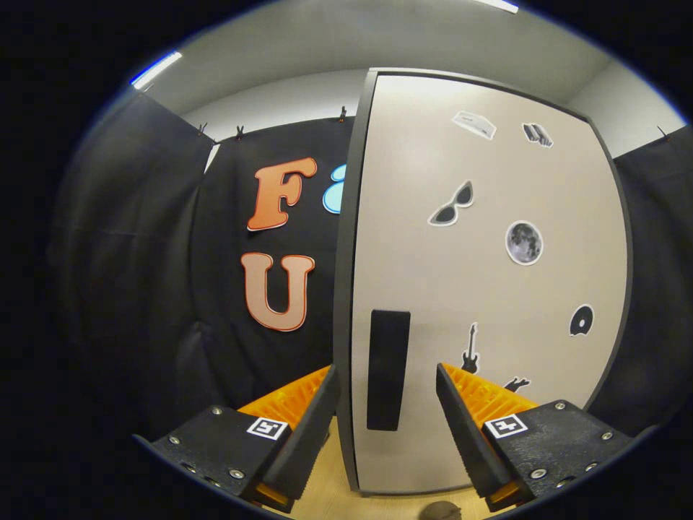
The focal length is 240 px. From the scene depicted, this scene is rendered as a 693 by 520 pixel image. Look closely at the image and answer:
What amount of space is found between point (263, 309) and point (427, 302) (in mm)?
782

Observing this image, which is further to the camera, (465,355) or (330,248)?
(330,248)

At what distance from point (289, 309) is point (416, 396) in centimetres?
68.7

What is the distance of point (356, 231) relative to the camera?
212mm

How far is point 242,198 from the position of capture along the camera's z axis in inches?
37.31

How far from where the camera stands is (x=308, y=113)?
106.1cm

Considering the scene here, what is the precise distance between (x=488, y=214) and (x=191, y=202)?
122.7 cm

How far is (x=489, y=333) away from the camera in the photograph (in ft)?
0.588

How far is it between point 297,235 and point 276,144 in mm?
552

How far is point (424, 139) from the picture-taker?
0.204m

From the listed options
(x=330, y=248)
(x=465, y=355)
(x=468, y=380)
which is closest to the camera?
(x=468, y=380)

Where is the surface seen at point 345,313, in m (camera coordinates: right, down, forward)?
(-0.002, 0.054, 0.204)

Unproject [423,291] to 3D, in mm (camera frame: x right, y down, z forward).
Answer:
(66, 31, 194)

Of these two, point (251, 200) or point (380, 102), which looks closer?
point (380, 102)

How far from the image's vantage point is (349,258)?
0.209m

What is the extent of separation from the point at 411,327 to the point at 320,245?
0.644 m

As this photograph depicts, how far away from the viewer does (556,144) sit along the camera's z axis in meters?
0.170

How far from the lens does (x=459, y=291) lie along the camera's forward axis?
0.188 m

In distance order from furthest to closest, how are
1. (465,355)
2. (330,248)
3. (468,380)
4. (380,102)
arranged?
(330,248) → (380,102) → (465,355) → (468,380)

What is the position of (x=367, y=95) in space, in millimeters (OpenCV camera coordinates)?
(14, -233, 223)

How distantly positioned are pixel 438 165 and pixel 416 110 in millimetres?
92

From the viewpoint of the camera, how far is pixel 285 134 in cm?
94.3

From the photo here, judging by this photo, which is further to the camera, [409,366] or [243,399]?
[243,399]
